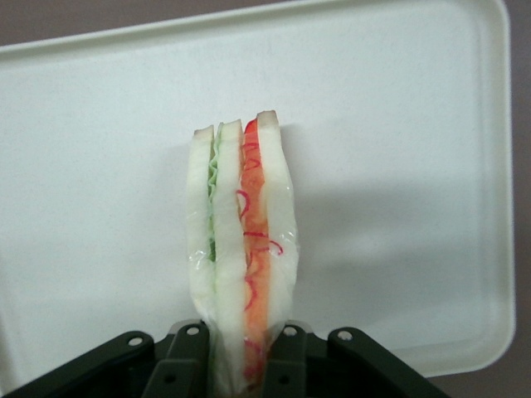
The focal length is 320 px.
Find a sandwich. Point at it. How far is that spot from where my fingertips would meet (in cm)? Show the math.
Where the fingertips would meet: pixel (243, 306), depth ≈ 16.3 cm
Sandwich: pixel (242, 256), depth ≈ 12.7 cm
Ahead = object depth - fingertip depth = 12.7 - 16.3 = -3.6 cm
Right of the fingertips ≈ 0.2 cm
Down from the fingertips ≈ -3.1 cm
Distance = √(ahead² + right² + down²) = √((-3.6)² + 0.2² + (-3.1)²) = 4.8 cm
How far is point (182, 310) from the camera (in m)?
0.234
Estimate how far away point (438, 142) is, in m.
0.215
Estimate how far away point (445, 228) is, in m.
0.225
